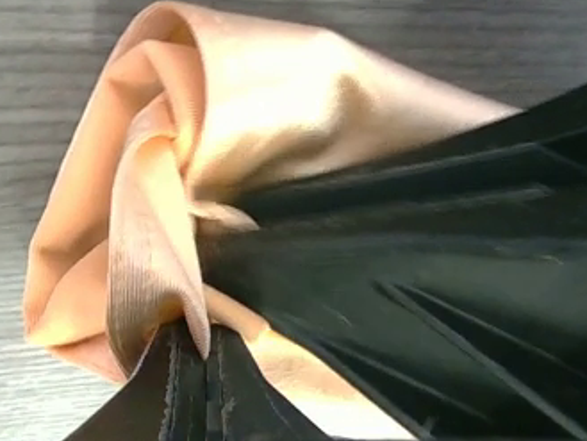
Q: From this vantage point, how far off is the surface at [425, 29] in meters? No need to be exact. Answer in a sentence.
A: The surface at [425, 29] sits about 0.16 metres away.
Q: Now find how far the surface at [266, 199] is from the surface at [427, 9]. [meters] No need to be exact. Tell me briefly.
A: Estimated: 0.06 metres.
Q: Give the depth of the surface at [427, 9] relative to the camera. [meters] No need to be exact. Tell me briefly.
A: Looks like 0.16 metres.
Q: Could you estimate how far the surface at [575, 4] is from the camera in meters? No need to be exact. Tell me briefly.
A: 0.17 metres or so.
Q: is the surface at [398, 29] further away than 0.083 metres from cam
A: yes
